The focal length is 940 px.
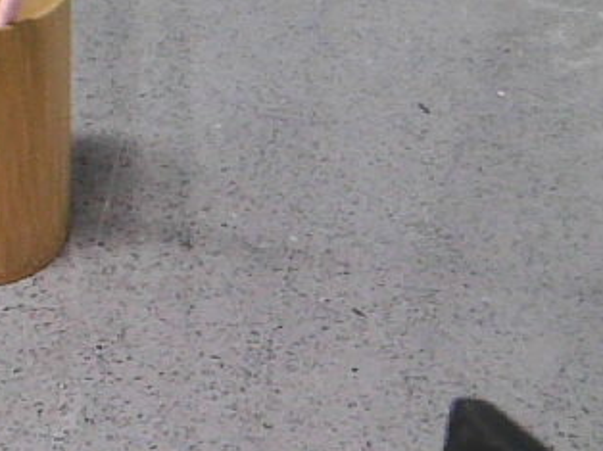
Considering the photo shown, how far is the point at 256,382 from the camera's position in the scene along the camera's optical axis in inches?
15.23

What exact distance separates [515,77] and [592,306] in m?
0.192

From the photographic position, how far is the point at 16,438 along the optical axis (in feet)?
1.137

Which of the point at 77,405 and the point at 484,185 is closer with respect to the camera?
the point at 77,405

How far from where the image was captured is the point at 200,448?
1.175 ft

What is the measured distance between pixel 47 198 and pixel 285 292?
0.115m

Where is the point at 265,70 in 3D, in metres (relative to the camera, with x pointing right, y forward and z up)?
(-0.021, 0.565, 0.093)

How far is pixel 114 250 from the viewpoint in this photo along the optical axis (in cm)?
42.9

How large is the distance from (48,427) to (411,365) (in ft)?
0.504

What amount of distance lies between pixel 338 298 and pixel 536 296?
0.305 feet

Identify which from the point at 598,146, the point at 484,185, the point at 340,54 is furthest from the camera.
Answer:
the point at 340,54

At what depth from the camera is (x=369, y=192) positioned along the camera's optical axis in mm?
493

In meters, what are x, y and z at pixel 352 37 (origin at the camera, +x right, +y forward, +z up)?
(0.032, 0.605, 0.119)

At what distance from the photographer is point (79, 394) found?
36.7 centimetres

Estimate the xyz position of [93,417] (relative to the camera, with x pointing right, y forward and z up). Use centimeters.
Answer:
(-8.0, 35.9, -7.4)

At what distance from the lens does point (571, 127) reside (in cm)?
56.6

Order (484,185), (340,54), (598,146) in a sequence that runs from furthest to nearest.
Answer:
(340,54) → (598,146) → (484,185)

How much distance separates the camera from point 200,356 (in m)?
0.392

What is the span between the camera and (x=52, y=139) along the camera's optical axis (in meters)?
0.372

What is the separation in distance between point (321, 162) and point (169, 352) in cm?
15.8

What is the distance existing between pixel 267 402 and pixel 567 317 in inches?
5.93

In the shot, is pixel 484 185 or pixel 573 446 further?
pixel 484 185

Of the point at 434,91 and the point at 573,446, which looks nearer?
the point at 573,446
